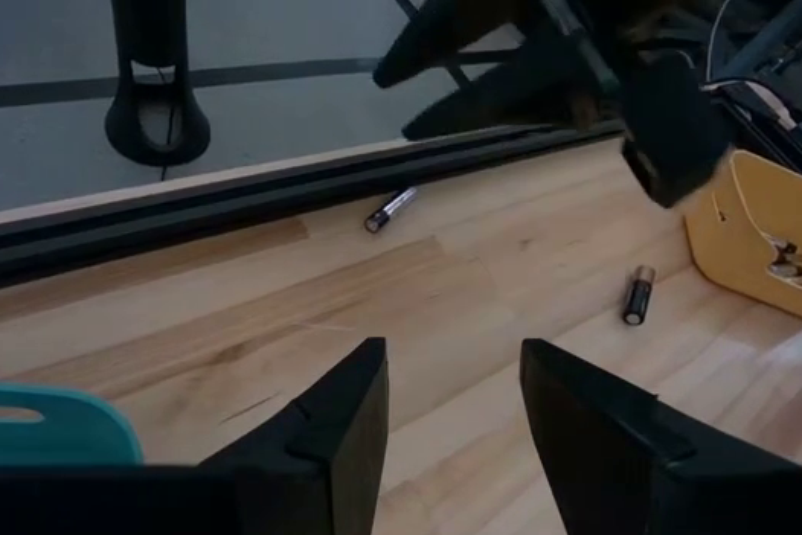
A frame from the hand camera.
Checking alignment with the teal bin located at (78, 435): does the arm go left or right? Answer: left
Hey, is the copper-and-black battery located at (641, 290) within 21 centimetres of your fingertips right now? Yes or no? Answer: no
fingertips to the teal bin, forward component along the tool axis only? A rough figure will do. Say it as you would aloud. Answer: four centimetres
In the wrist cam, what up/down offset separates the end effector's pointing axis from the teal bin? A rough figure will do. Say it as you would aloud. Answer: five centimetres down
